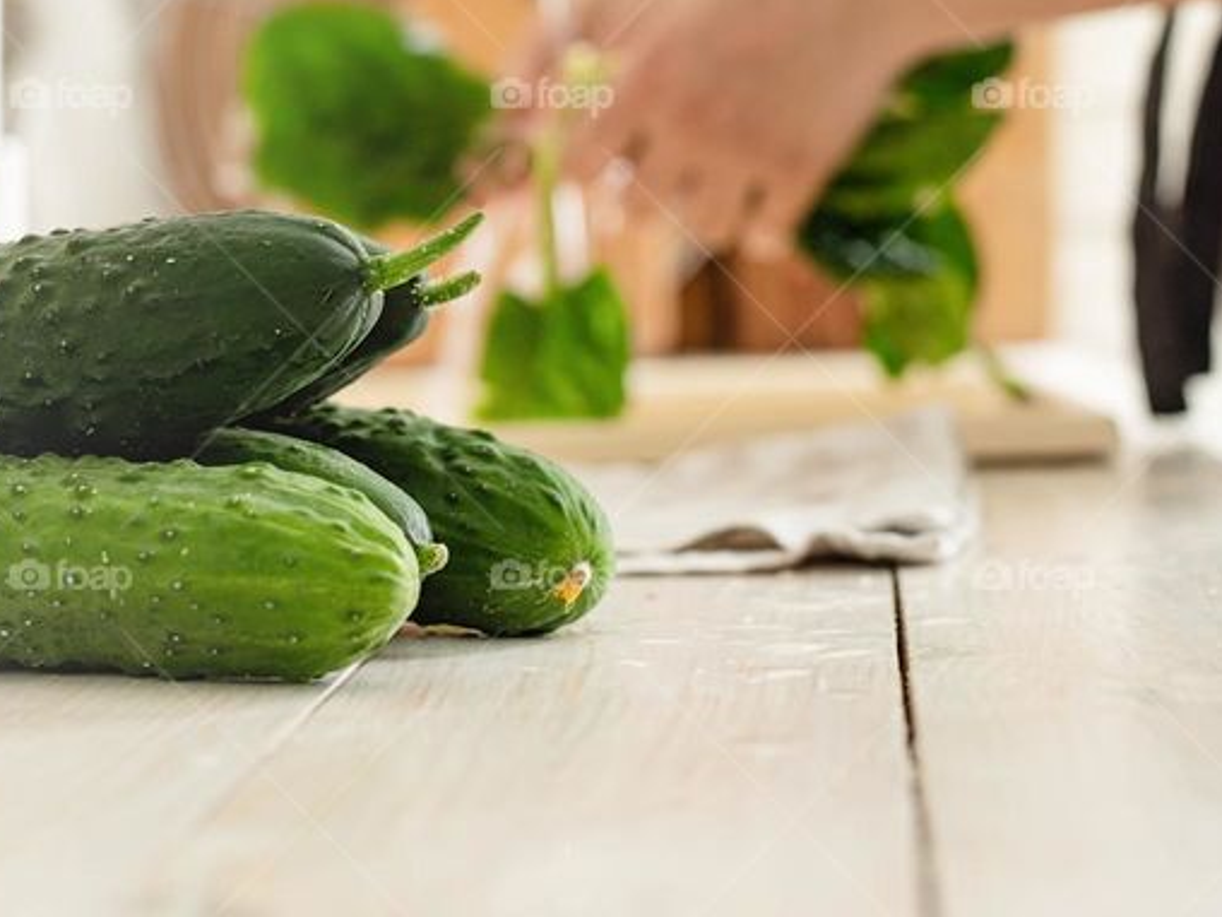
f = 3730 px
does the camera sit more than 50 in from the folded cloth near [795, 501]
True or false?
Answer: False.
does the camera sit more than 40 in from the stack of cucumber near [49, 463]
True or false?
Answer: False.
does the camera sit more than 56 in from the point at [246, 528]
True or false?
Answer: False.
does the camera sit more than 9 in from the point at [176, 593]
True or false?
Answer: True.
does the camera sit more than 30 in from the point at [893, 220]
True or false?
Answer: True.
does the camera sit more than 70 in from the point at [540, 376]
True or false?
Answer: False.
